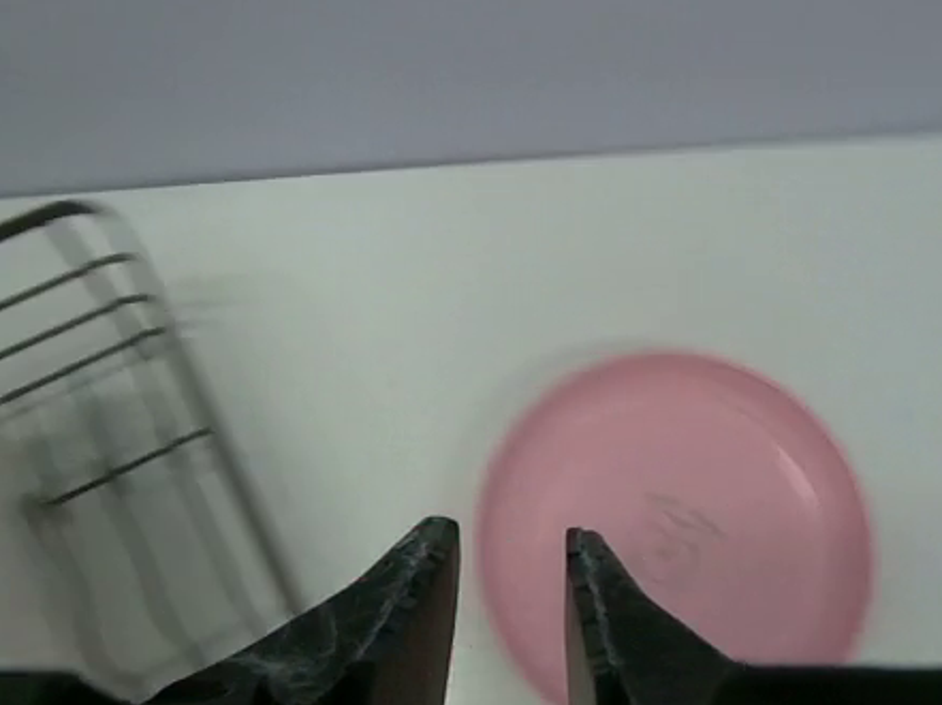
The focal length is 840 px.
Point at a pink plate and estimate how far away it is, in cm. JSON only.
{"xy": [714, 483], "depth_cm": 43.4}
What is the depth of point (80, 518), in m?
0.418
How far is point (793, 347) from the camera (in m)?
0.460
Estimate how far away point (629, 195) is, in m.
0.478
